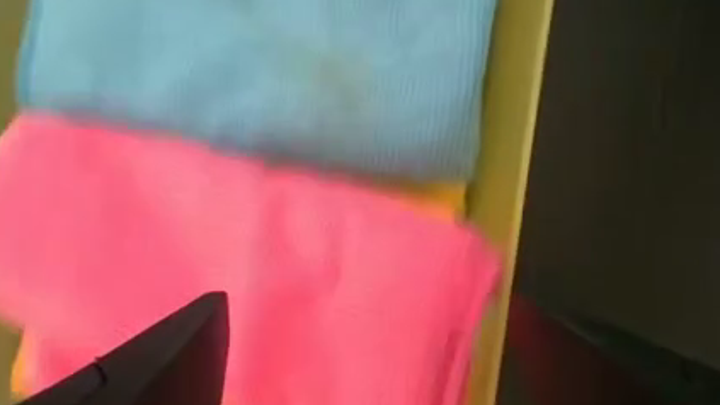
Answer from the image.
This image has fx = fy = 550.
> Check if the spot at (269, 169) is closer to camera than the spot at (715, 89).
Yep
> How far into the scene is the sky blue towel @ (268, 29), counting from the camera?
172 millimeters
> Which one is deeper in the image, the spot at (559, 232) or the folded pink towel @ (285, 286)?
The spot at (559, 232)
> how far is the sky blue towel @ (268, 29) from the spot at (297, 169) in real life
44 millimeters
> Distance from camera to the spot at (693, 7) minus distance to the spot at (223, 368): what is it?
114 millimeters
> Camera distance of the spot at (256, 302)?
157 millimeters
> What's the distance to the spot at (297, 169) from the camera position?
175 millimeters
